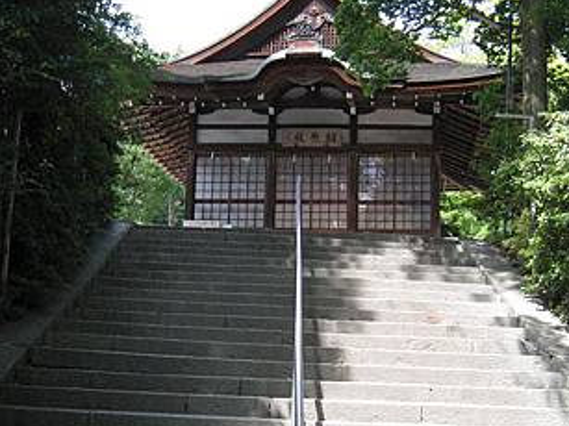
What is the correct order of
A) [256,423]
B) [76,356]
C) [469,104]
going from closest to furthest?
1. [256,423]
2. [76,356]
3. [469,104]

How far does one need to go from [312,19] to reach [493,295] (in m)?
7.12

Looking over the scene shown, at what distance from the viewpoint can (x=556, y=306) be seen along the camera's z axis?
6.88m

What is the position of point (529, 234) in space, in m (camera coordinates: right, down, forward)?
(2.31, 0.20, 7.22)

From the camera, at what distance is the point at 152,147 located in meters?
15.6

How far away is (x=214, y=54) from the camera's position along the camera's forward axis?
13185 millimetres

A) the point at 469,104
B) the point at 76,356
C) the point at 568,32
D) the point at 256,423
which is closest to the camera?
the point at 256,423

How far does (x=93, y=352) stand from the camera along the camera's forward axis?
584cm

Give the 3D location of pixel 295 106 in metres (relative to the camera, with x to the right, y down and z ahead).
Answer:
(0.18, -1.78, 12.66)

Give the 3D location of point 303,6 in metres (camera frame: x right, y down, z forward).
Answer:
(0.32, -3.56, 13.07)

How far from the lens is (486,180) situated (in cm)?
834

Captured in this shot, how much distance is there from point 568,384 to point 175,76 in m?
7.81

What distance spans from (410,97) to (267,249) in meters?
3.92

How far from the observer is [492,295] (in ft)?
24.4

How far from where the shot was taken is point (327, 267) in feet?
26.4

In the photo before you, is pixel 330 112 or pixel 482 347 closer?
pixel 482 347

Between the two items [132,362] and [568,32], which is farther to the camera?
[568,32]

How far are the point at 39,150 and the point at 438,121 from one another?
753 cm

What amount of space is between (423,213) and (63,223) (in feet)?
22.9

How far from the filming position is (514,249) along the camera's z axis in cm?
782

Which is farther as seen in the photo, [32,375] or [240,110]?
[240,110]

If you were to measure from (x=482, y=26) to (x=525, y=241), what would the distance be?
3.37 meters

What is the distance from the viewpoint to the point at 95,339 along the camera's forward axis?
6.08m
